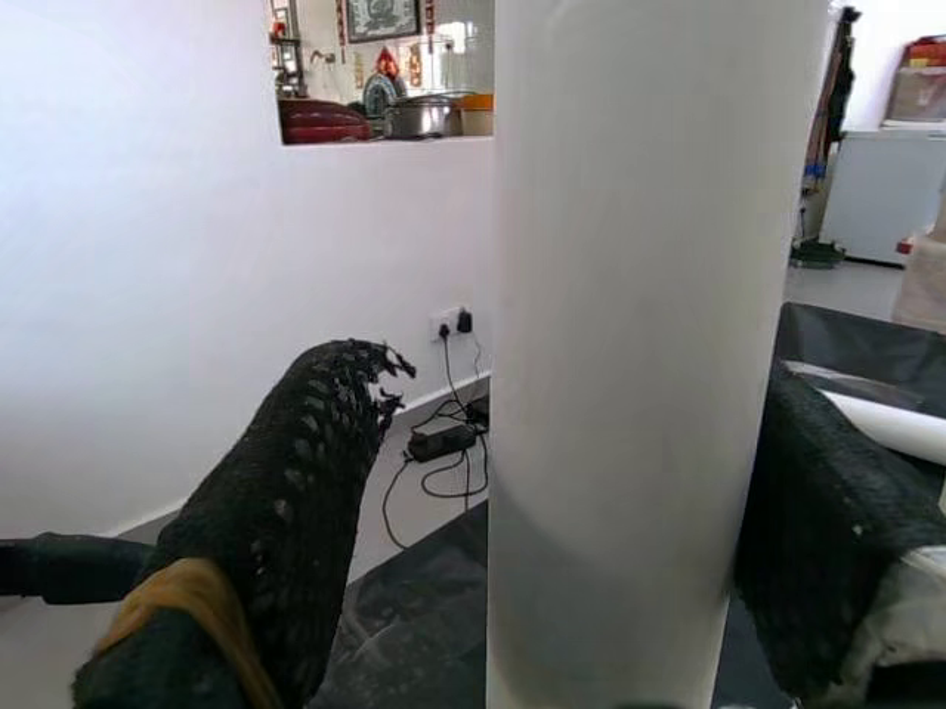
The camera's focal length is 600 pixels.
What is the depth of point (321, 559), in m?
0.066
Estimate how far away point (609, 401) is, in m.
0.064
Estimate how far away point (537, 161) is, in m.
0.062
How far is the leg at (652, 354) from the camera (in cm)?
6.7
